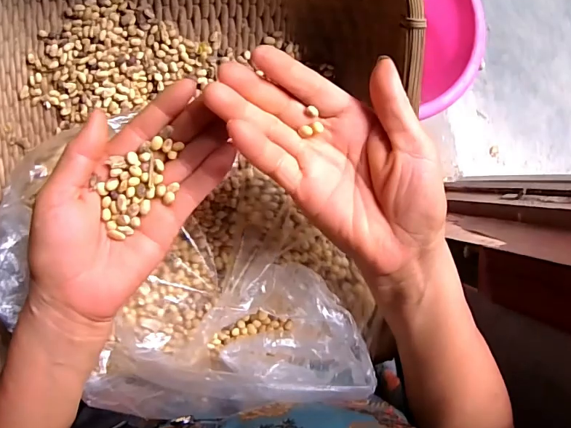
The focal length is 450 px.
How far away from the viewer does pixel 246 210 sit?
334 mm

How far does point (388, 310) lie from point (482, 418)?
126mm

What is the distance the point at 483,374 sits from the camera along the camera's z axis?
296 millimetres

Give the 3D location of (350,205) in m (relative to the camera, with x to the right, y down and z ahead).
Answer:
(0.038, -0.005, 0.256)

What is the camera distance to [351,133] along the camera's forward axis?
0.837 feet

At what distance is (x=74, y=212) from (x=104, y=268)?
38 millimetres

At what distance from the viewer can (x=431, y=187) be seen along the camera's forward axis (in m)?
0.25

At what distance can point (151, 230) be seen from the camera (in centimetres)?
25.5

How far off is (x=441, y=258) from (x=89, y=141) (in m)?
0.23

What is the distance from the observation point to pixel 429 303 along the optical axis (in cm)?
27.6

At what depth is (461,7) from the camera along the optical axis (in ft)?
1.96

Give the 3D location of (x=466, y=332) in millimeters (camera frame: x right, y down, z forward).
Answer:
(127, 80, 287)

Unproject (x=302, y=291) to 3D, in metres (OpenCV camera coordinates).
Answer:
(0.011, 0.051, 0.294)

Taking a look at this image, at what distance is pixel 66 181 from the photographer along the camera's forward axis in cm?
22.9

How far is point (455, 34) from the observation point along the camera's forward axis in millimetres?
620
